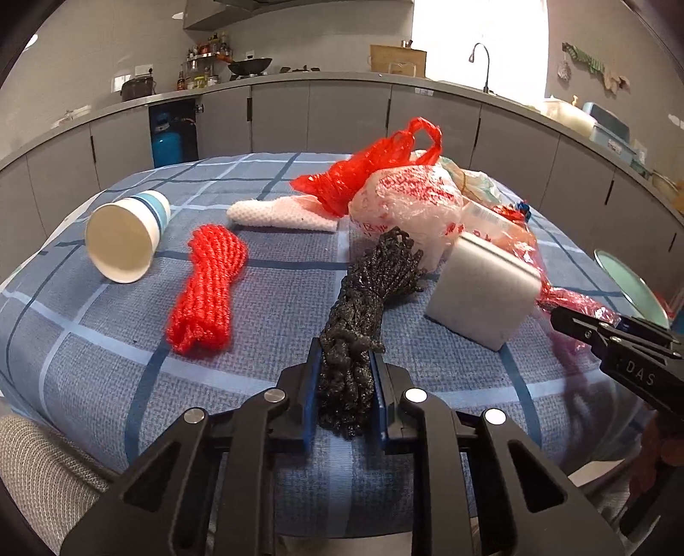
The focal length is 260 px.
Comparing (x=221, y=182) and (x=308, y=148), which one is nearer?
(x=221, y=182)

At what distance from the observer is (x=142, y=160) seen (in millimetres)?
1079

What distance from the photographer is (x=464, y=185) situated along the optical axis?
0.268 metres

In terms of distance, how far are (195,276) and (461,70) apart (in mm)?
1856

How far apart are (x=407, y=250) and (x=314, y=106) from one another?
1.356 m

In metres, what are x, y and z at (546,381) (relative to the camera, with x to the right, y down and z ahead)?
(0.130, 0.064, 0.121)

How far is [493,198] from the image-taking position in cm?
28.4

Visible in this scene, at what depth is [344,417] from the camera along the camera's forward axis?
0.099 meters

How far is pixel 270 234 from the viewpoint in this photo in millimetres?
239

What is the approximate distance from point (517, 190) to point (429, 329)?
4.243 feet

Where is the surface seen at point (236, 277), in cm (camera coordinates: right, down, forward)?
(-7.8, -0.3, 18.5)

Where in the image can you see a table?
(107, 377)

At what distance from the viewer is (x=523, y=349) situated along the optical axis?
0.144 meters

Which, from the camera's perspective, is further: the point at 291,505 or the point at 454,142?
the point at 454,142

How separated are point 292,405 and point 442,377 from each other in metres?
0.089

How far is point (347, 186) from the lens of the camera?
0.213 metres

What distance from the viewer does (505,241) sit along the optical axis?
207 millimetres

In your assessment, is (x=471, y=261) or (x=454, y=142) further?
(x=454, y=142)
